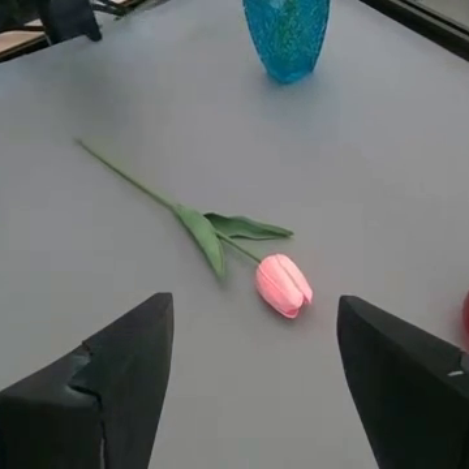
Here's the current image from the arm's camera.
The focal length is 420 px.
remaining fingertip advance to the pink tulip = 17.0 centimeters
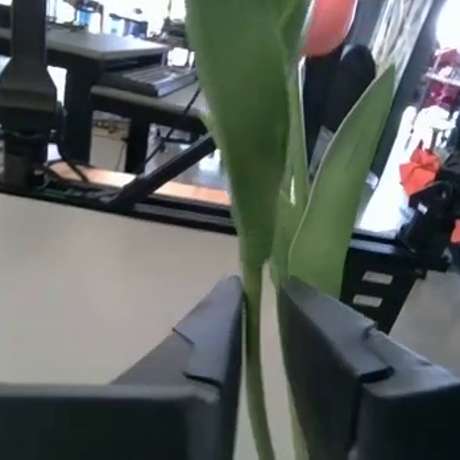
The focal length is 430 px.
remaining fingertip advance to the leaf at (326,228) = 2.6 centimeters
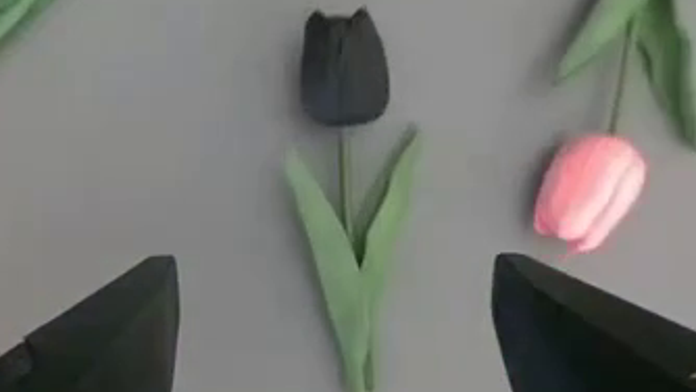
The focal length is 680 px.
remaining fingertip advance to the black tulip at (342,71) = 15.6 centimeters
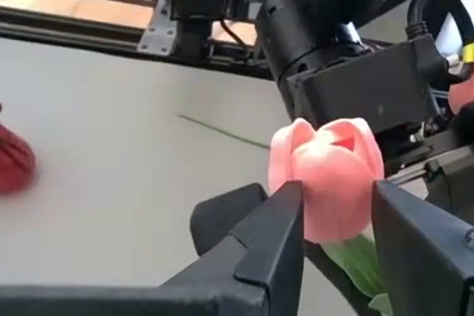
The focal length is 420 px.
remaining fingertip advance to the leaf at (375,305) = 5.7 centimeters
